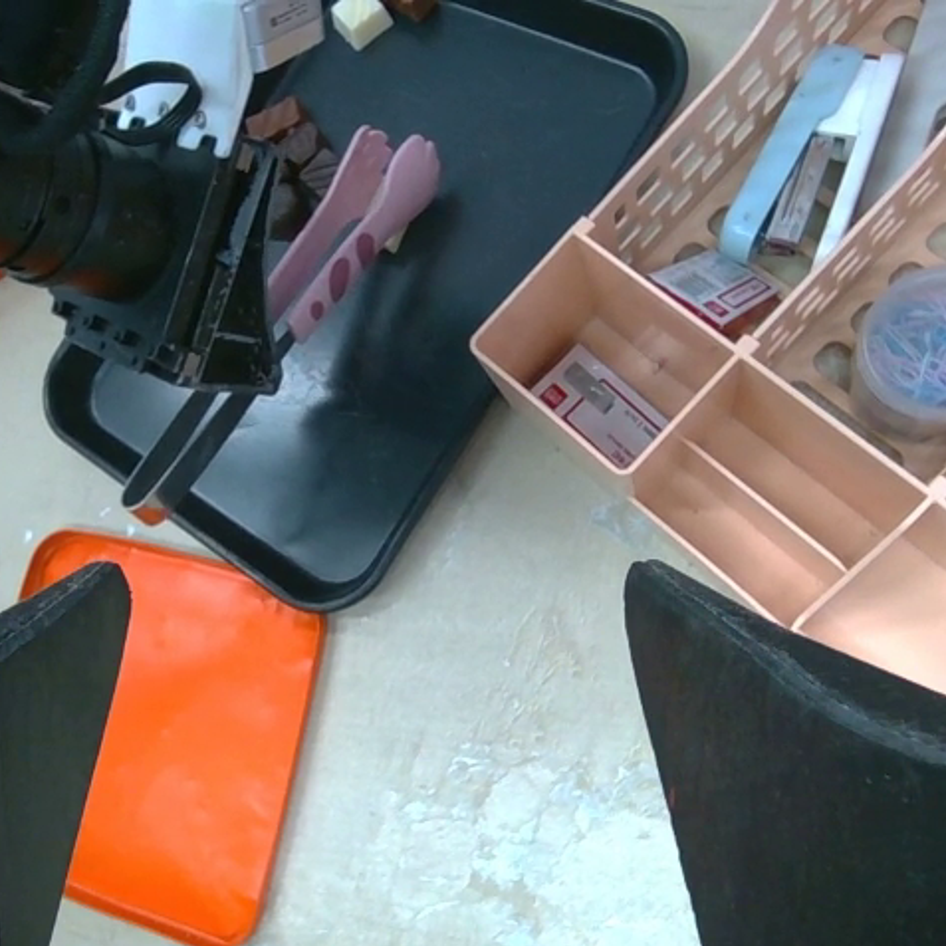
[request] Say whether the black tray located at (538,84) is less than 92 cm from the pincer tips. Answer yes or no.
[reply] Yes
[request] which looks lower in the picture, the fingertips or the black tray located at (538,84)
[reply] The fingertips
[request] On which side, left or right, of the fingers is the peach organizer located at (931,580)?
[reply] Right
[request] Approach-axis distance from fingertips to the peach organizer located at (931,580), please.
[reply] 10.2 cm
